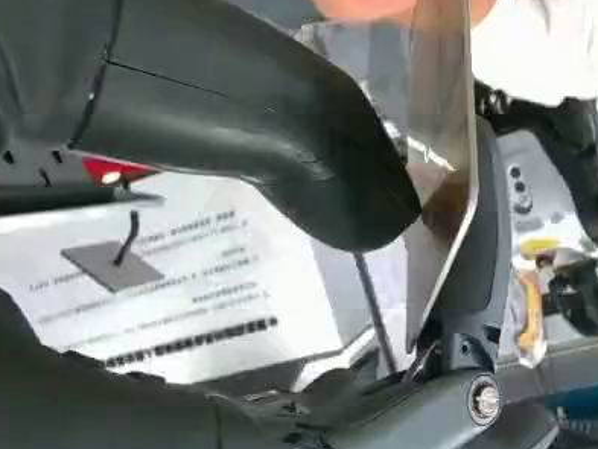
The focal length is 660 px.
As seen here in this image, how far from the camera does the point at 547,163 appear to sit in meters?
1.704

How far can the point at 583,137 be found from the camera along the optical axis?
1717 millimetres

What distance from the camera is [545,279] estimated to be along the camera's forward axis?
5.989 feet

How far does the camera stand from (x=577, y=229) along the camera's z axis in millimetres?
1665

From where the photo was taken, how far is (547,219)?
5.540 ft
